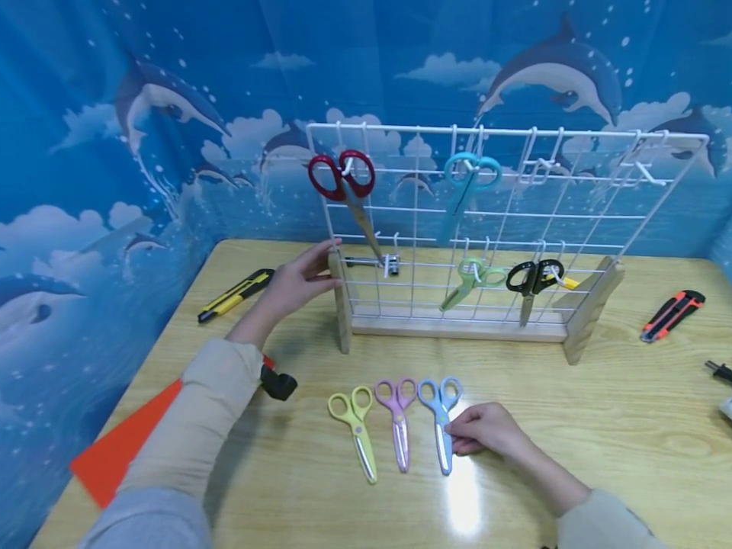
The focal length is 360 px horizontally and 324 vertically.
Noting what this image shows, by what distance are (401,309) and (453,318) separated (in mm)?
86

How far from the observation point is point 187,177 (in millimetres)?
683

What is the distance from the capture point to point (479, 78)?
0.47 m

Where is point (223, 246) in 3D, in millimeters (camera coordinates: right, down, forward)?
(-282, -63, 759)

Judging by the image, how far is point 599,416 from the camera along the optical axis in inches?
18.53

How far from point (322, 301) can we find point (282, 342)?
10.1 cm

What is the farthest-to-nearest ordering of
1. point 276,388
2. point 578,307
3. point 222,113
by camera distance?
point 222,113
point 578,307
point 276,388

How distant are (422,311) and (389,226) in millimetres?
222

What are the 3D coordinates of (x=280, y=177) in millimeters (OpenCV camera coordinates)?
(-148, -187, 652)

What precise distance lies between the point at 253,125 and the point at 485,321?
506 mm

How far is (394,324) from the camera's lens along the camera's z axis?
580mm

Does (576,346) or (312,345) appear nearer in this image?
(576,346)

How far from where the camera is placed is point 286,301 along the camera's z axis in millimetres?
445

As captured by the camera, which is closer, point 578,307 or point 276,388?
point 276,388

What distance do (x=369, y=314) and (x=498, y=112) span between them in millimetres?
387

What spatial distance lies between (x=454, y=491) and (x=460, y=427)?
80mm

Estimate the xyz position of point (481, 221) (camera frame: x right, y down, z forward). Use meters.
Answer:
(0.216, -0.111, 0.657)

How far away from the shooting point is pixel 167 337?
2.075 feet

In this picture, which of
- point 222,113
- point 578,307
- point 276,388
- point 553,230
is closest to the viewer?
point 276,388

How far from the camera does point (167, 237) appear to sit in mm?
623

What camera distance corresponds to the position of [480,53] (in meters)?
0.45

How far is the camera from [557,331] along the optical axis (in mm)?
535
